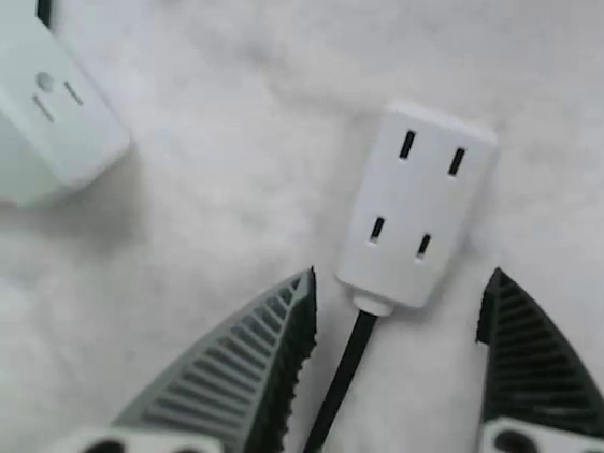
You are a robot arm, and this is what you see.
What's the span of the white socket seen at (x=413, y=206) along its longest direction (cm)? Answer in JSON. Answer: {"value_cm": 5.1}
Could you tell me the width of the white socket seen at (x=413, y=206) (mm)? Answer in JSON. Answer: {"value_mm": 28}
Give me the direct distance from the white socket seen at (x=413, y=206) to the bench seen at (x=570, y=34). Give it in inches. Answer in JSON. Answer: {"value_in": 2.3}
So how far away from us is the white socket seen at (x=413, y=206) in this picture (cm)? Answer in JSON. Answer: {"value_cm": 12.0}
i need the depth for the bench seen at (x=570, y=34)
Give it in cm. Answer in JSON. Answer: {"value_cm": 12.4}
